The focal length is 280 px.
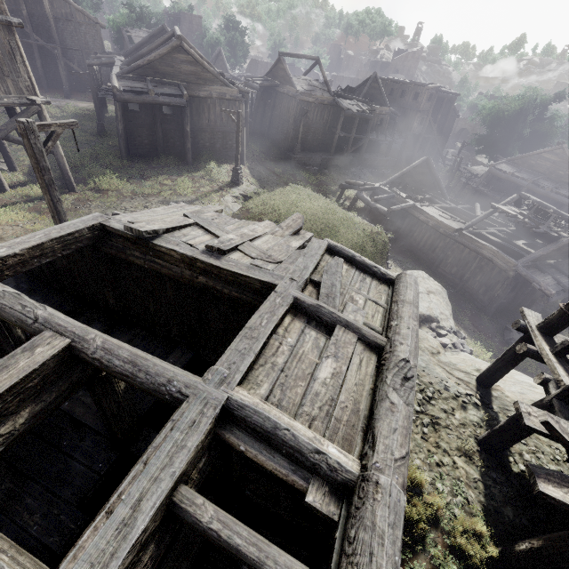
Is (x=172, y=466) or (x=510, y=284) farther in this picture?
(x=510, y=284)

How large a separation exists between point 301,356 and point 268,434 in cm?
130

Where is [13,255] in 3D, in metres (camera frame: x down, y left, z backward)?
(-0.50, 4.64, -4.88)

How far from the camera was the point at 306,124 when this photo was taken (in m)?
33.1

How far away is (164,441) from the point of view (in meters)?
2.87

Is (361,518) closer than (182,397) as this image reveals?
Yes

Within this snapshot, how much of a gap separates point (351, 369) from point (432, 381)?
5.75 meters

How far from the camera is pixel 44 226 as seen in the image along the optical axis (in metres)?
13.2

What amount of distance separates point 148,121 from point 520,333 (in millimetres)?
30427

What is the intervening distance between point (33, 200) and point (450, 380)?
20.9 metres

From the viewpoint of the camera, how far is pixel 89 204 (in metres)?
15.5

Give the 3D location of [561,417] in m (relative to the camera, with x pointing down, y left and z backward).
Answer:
(2.47, -5.14, -5.29)

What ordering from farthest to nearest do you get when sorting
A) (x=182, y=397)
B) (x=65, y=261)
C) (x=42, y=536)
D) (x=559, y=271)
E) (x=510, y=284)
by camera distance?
(x=559, y=271) → (x=510, y=284) → (x=65, y=261) → (x=42, y=536) → (x=182, y=397)

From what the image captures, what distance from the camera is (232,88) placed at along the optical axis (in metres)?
23.3

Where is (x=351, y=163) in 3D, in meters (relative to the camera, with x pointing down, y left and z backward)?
(-15.93, -8.81, -37.34)

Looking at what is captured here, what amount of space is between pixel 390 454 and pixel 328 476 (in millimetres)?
742

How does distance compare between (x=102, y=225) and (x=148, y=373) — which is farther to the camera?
(x=102, y=225)

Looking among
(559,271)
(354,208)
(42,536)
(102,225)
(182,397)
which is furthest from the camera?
(354,208)

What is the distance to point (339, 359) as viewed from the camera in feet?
14.4

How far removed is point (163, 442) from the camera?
9.39 feet

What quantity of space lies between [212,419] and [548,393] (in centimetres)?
676

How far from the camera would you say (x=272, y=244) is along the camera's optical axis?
22.3ft

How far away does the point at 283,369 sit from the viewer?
4.06m
